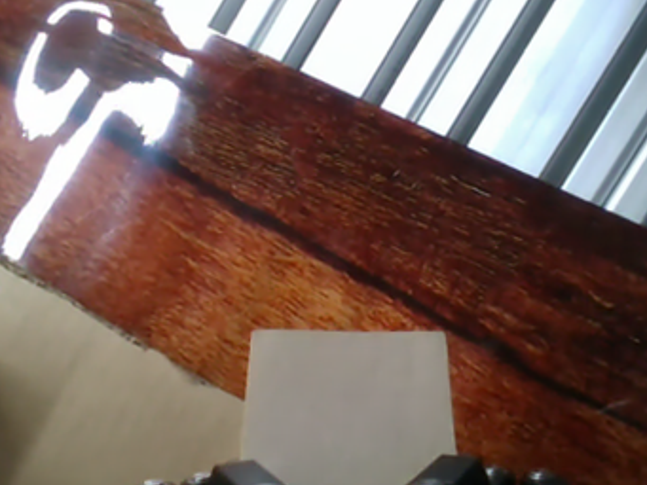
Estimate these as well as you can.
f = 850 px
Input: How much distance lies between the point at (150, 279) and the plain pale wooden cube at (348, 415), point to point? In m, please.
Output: Around 0.172 metres, point to point.
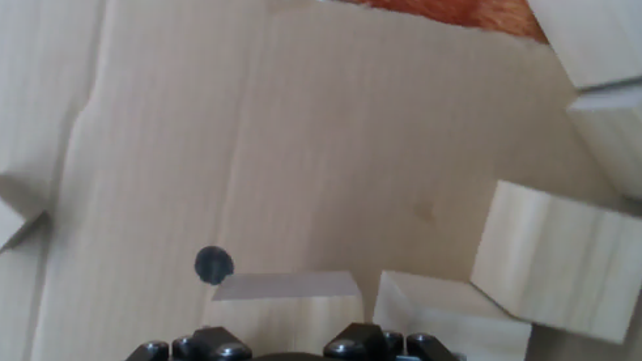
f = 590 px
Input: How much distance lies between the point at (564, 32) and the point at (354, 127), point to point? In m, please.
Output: Around 0.122 metres, point to point.
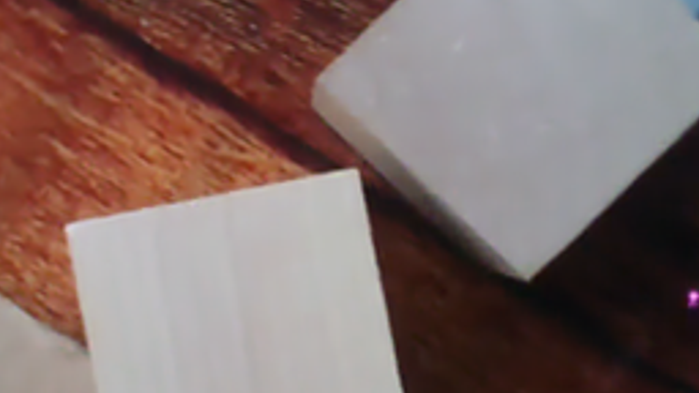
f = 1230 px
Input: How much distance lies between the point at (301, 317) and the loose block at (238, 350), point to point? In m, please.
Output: Around 0.014 metres, point to point.
